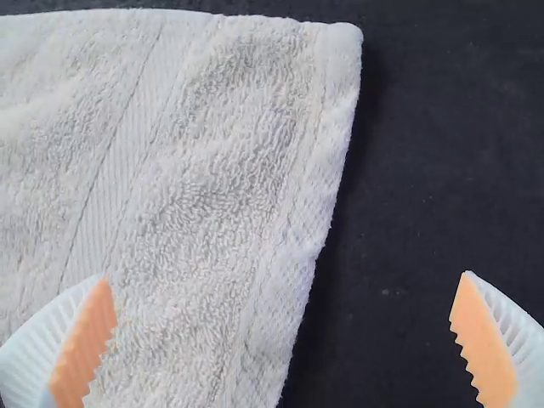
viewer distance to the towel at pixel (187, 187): 16 centimeters.
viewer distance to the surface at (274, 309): 14 centimeters.
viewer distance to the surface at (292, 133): 16 centimeters.
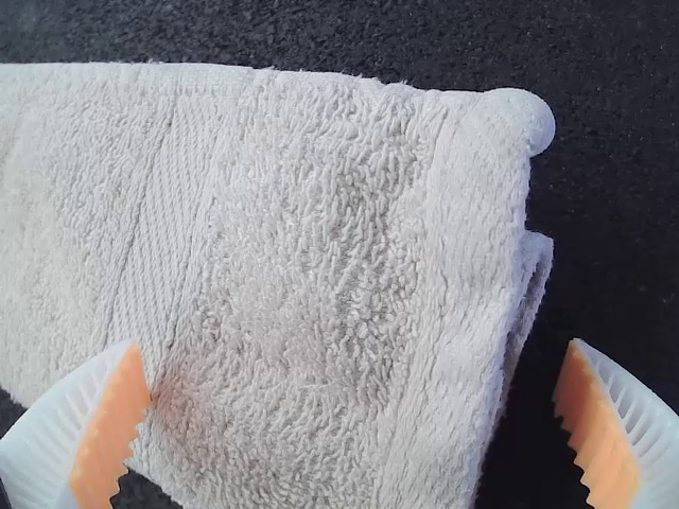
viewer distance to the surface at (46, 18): 17 centimeters.
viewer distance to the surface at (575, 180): 11 centimeters.
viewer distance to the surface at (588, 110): 11 centimeters.
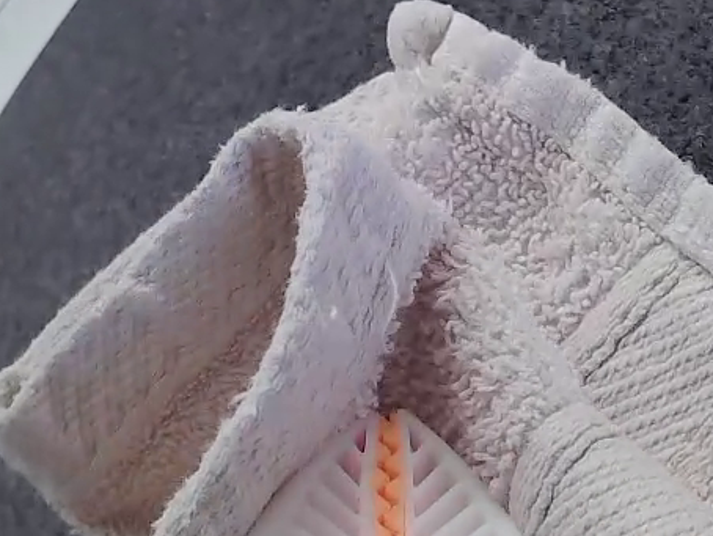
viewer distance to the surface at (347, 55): 19 centimeters.
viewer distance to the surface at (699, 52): 13 centimeters.
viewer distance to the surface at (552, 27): 15 centimeters.
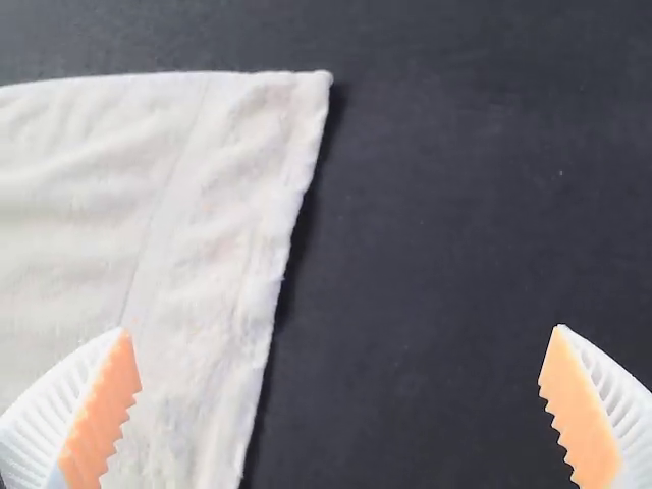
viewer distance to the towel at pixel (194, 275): 28 centimeters.
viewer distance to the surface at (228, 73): 34 centimeters.
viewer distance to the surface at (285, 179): 30 centimeters.
